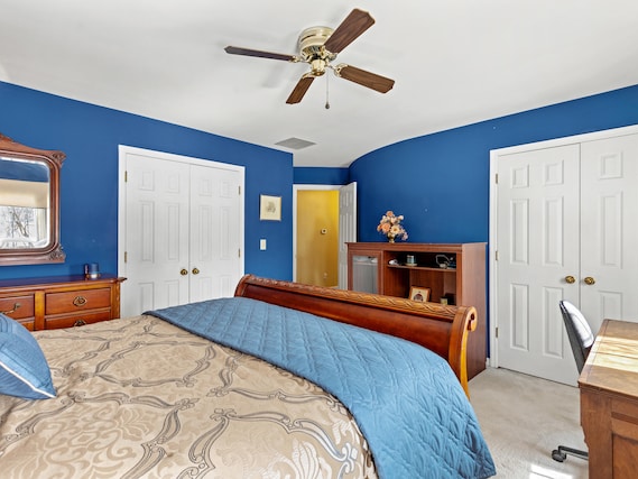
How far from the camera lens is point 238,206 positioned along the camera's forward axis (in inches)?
160

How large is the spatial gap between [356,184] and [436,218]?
1406 mm

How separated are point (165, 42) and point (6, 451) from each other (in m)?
2.13

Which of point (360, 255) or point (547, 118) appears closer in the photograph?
point (547, 118)

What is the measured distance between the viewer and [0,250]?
2.48 meters

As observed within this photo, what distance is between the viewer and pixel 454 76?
2.55m

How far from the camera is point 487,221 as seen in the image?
3527 millimetres

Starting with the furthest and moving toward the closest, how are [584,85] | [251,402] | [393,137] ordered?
1. [393,137]
2. [584,85]
3. [251,402]

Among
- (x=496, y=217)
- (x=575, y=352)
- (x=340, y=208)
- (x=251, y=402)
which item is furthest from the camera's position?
(x=340, y=208)

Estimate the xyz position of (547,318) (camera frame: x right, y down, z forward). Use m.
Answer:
(2.05, 0.71, 3.19)

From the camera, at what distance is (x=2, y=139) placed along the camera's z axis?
250 cm

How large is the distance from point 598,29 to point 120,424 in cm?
292

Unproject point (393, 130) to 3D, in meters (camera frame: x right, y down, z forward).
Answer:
(0.81, -1.20, 3.83)

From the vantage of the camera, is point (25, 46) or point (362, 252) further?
point (362, 252)

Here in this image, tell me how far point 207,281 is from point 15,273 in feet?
5.51

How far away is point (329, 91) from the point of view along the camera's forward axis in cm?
276

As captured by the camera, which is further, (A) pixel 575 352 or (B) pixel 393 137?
(B) pixel 393 137

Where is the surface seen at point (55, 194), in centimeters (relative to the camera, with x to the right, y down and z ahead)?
(-219, -37, 275)

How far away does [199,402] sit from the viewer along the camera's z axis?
1.01 metres

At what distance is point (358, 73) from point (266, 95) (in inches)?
41.1

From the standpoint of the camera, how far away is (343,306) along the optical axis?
2.02m

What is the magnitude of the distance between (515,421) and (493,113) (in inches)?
103

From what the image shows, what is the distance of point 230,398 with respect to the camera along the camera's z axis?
103cm
